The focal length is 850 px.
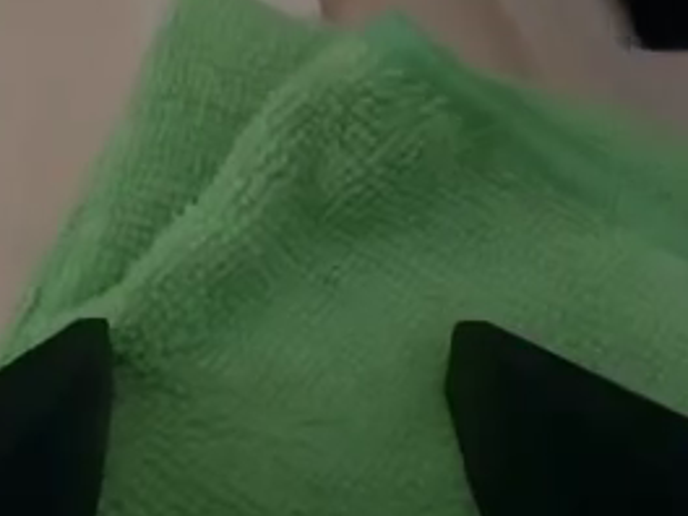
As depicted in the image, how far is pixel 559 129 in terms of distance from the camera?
166 mm

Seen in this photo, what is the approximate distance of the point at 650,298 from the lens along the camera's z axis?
5.90 inches

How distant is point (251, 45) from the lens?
0.17 meters

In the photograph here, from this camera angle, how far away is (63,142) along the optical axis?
0.18 meters

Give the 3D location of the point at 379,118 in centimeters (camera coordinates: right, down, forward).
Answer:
(0.5, -2.4, 14.6)

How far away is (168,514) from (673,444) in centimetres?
6.8

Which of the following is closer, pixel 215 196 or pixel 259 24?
pixel 215 196

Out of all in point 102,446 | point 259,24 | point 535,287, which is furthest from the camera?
point 259,24

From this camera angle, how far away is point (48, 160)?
0.17 meters

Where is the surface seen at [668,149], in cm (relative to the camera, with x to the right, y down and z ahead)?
(6.5, -2.2, 18.3)

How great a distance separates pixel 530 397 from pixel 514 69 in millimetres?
132

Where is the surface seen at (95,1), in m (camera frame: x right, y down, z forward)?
(-0.063, -0.065, 0.204)

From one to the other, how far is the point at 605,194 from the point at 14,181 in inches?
4.61

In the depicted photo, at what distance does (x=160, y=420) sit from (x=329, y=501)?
0.03 m

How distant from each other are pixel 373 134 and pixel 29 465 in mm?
90

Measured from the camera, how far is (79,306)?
0.13 meters

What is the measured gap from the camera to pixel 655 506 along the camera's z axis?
0.235 ft

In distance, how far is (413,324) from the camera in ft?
0.46

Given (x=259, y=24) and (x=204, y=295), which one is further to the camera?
(x=259, y=24)

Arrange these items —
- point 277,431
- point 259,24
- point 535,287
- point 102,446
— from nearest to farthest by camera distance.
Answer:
point 102,446
point 277,431
point 535,287
point 259,24

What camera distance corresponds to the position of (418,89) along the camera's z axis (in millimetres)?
147

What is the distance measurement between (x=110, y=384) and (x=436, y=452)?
4.9 cm

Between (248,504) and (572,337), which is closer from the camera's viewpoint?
(248,504)
